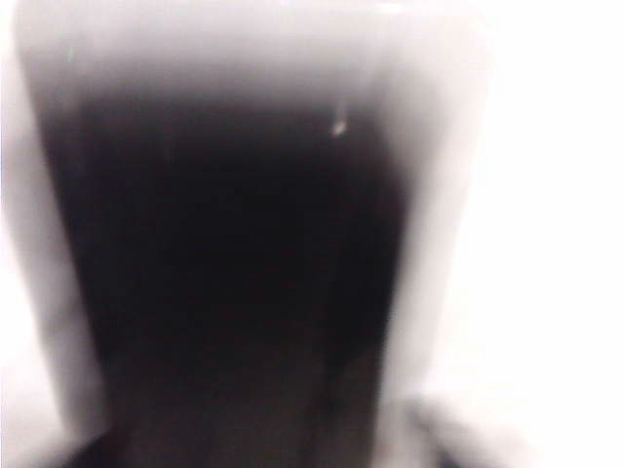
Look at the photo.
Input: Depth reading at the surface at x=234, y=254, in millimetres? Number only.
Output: 98
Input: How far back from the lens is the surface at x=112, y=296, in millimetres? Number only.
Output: 99
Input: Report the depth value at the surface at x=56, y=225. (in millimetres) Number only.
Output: 99
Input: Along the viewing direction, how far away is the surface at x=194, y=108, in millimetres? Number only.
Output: 93
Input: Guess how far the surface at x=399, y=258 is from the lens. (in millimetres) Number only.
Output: 97
